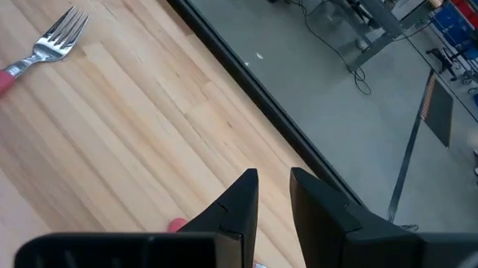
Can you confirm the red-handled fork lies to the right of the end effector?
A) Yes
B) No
B) No
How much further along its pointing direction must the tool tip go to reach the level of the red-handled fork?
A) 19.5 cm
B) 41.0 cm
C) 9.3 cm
A) 19.5 cm
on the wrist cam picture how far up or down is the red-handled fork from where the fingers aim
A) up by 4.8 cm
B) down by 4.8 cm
A) up by 4.8 cm
